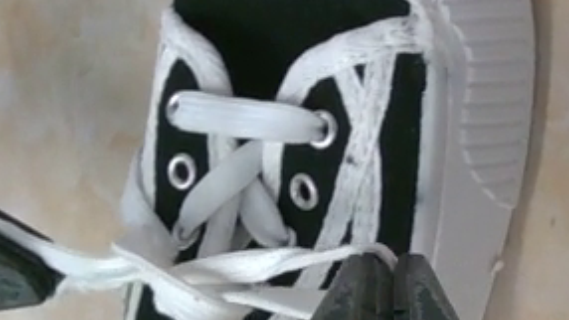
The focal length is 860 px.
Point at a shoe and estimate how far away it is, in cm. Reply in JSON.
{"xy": [347, 52], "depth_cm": 18.4}
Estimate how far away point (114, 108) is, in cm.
31.3
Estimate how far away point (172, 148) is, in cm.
21.2
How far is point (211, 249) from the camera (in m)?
0.200
